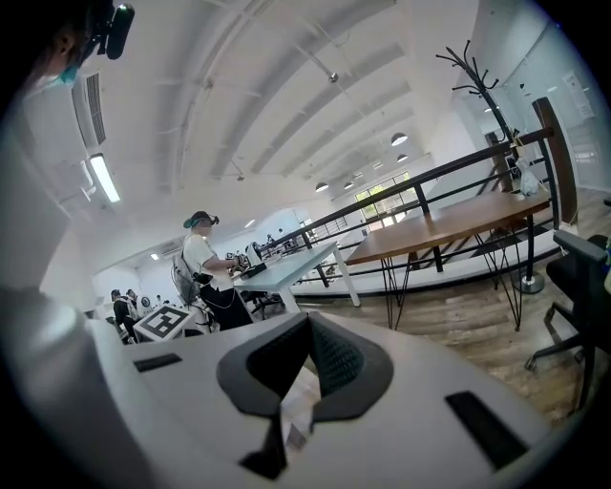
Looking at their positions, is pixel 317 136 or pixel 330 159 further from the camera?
pixel 330 159

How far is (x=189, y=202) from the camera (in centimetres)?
323.9

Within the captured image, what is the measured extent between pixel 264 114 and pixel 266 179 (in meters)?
2.637

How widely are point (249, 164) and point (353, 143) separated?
3.854 metres

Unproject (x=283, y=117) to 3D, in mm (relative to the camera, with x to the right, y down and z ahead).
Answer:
(-649, -3065, 2904)

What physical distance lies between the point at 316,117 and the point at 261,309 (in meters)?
4.731

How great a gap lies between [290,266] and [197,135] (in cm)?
330.8

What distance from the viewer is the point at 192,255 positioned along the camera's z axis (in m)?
1.042

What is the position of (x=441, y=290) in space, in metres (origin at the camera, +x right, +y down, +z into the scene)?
(1.190, 0.437, 1.004)

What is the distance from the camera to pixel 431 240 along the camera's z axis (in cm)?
48.4

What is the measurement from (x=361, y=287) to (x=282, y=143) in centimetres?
425.8

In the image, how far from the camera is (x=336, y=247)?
1397mm

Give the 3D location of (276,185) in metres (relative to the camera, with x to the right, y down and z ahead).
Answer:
(-1.274, -2.186, 5.321)

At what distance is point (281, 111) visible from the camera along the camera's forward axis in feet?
8.733

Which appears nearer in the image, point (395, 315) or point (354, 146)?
point (395, 315)

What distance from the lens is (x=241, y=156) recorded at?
11.487 ft

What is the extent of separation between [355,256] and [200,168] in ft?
14.101

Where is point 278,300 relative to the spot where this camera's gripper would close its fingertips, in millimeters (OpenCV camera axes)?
(-516, 923, 2210)

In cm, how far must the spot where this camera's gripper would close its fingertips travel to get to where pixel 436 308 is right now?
137.7

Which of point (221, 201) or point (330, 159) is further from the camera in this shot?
point (330, 159)

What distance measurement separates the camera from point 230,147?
9.795 ft

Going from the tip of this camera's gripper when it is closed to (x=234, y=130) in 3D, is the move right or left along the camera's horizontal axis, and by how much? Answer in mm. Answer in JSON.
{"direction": "left", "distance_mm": 1670}

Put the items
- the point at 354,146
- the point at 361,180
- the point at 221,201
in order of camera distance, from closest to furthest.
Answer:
the point at 221,201, the point at 354,146, the point at 361,180

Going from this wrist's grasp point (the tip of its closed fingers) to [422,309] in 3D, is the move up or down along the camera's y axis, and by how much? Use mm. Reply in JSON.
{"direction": "down", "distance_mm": 506}

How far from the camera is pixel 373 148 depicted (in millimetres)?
5149

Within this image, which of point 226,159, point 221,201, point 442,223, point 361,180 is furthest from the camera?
point 361,180

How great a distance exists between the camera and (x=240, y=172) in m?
4.029
